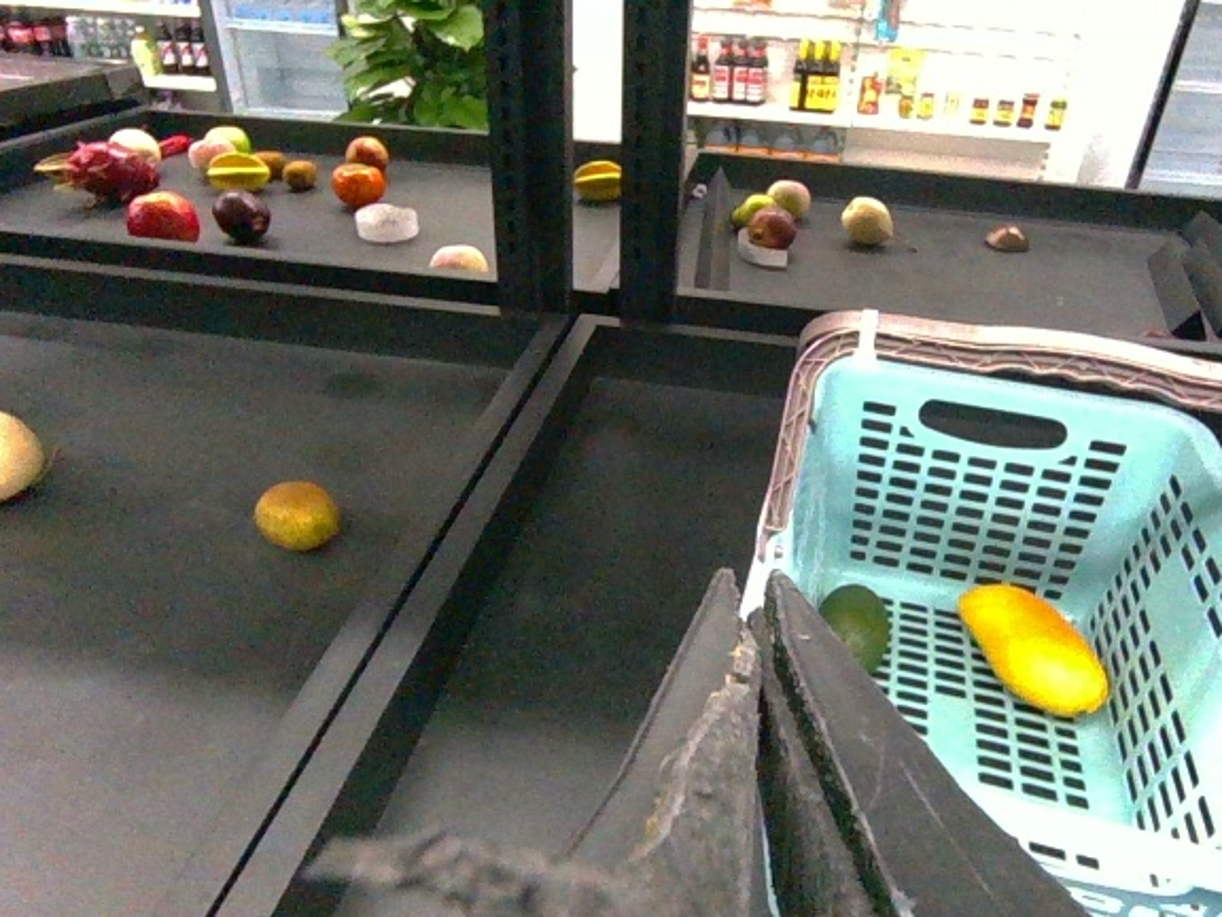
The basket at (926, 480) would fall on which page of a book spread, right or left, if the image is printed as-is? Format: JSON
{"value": "right"}
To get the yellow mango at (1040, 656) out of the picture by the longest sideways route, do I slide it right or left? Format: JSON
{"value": "left"}
